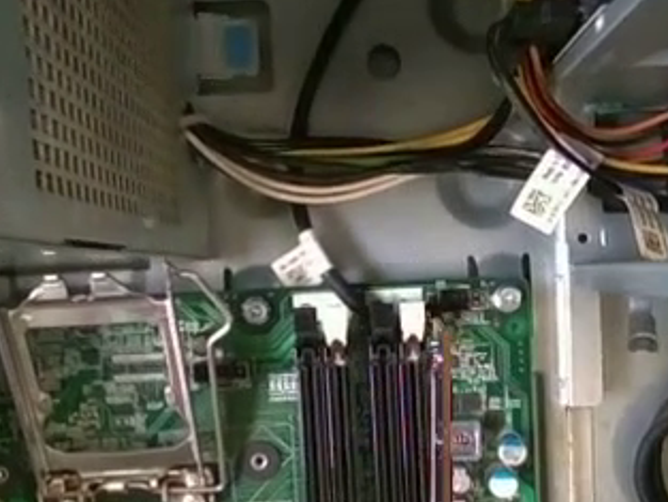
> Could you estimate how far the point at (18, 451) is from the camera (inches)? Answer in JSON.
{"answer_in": 9.6}
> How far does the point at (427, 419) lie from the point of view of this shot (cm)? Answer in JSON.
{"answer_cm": 24.6}
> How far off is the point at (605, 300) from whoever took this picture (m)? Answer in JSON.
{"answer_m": 0.249}
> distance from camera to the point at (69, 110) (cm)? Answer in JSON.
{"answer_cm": 13.7}
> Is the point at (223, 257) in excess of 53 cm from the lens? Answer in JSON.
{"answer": false}
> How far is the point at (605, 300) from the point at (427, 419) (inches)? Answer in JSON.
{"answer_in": 2.5}
